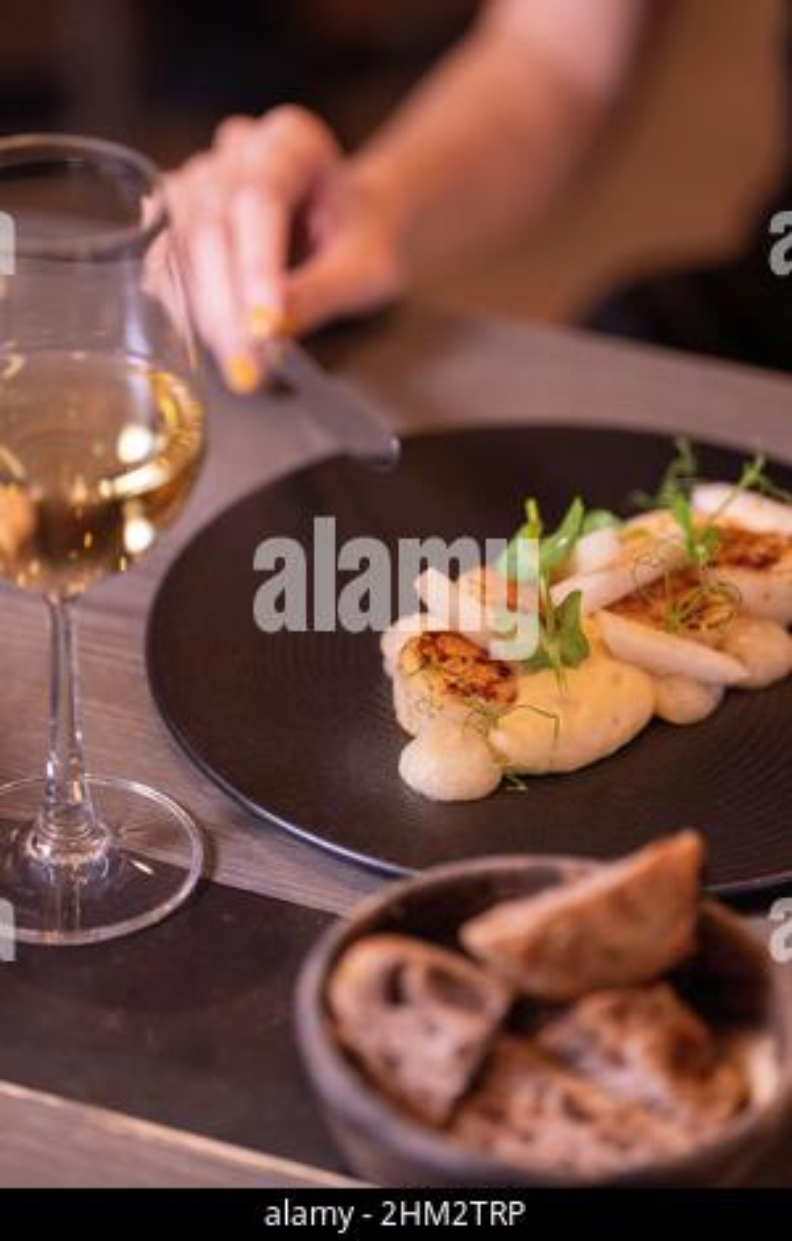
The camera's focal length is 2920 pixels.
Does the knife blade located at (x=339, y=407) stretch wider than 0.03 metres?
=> no
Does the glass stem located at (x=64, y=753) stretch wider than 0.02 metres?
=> no
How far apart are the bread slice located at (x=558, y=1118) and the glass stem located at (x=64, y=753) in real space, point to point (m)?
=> Just about 0.216 metres.
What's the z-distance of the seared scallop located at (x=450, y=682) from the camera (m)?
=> Estimated at 0.876 metres.
